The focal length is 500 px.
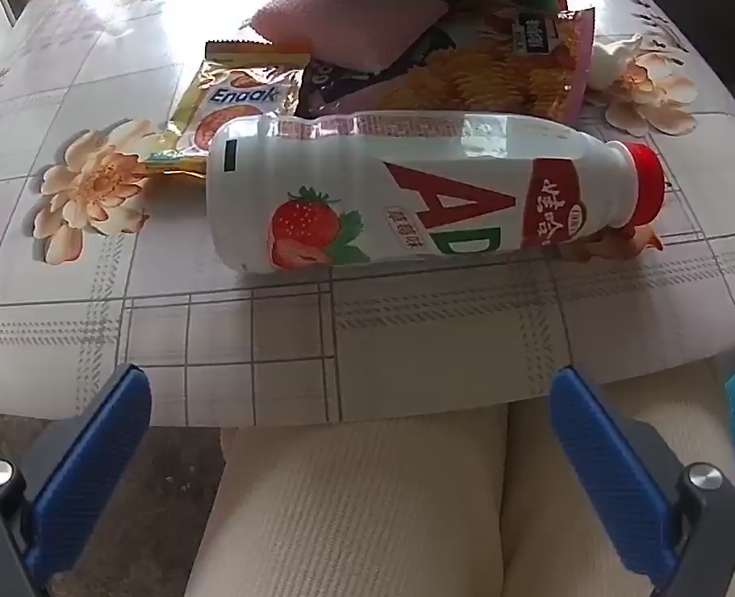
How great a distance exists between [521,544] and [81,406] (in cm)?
21.2

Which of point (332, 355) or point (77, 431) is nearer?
point (77, 431)

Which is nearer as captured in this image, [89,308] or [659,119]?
[89,308]

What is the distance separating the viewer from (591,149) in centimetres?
18.4

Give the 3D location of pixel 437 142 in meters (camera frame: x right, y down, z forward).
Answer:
(0.026, -0.057, 0.176)

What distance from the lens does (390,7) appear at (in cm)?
26.1

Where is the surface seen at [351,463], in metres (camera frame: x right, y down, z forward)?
(-0.006, 0.066, 0.192)

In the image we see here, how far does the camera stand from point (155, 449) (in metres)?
0.643

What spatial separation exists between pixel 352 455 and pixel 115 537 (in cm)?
59.1

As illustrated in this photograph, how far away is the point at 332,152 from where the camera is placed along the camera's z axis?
0.560 ft

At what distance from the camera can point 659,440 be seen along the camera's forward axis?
7.8cm

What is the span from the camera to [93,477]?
0.248 ft

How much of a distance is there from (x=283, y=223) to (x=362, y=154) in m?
0.038

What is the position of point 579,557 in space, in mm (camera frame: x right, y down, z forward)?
(92, 116, 182)

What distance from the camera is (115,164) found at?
0.262 metres

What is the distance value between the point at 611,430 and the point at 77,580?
76.0 centimetres

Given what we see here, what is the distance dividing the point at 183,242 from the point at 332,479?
0.132 metres

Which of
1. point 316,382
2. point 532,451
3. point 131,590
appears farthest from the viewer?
point 131,590

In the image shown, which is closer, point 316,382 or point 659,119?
point 316,382

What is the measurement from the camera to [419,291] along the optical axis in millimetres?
214

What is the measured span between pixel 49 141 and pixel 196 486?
503 millimetres

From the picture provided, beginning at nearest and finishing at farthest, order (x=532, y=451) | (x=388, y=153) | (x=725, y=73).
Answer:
1. (x=388, y=153)
2. (x=532, y=451)
3. (x=725, y=73)

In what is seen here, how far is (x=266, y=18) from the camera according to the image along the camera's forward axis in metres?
0.265
